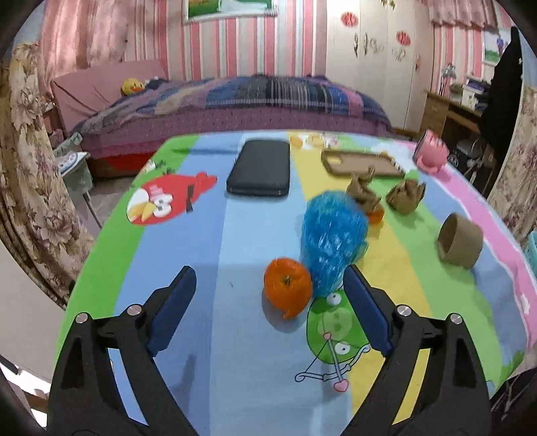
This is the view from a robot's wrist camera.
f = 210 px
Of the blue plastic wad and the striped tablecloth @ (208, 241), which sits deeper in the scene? The striped tablecloth.
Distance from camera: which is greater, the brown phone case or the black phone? The brown phone case.
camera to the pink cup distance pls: 12 in.
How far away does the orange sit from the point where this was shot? 5 in.
